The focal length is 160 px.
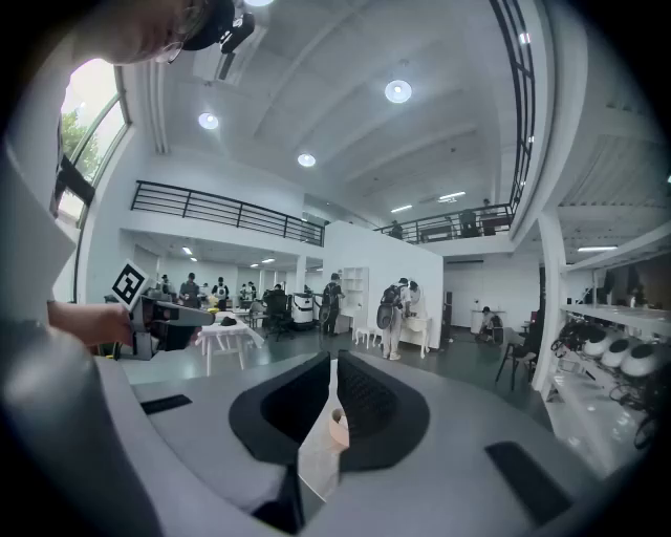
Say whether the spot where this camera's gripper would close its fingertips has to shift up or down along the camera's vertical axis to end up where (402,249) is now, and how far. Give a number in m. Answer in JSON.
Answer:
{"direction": "up", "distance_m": 0.577}

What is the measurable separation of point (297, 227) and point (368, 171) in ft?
11.465

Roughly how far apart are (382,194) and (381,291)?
201.18 inches

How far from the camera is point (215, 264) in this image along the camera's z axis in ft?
20.276

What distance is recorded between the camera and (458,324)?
4266 millimetres

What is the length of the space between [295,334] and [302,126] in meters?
5.830

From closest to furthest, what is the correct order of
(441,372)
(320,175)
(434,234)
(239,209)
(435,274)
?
1. (441,372)
2. (435,274)
3. (239,209)
4. (434,234)
5. (320,175)

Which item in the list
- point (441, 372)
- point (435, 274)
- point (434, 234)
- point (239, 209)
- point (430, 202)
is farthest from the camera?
point (430, 202)

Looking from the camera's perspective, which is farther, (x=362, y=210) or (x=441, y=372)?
(x=362, y=210)

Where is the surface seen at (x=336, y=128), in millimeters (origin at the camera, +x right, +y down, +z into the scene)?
(-11, -4125, 3638)

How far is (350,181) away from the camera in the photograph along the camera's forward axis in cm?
614.1

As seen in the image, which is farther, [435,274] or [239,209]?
[239,209]

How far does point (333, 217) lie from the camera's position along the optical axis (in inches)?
309.38

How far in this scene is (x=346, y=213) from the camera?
7.519 m

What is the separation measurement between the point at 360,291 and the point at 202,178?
5399mm

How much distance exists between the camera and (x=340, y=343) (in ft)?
11.439

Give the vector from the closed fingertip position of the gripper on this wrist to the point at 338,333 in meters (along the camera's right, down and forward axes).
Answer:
(0.055, 1.689, 4.114)

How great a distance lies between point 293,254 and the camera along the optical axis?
4.833 m

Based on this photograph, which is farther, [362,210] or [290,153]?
[362,210]

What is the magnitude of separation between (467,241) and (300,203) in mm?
5541

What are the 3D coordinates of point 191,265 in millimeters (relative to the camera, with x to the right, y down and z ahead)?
(-6243, -210, 5352)

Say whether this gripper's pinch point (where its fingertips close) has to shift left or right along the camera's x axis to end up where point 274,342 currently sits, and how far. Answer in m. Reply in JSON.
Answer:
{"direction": "left", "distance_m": 1.375}

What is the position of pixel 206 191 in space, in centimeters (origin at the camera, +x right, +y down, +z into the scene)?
(-353.9, -215.7, 327.5)

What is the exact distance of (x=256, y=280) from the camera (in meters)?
7.680

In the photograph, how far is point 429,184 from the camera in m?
5.581

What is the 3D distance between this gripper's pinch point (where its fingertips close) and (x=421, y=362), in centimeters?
329.4

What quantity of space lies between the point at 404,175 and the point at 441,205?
288.3cm
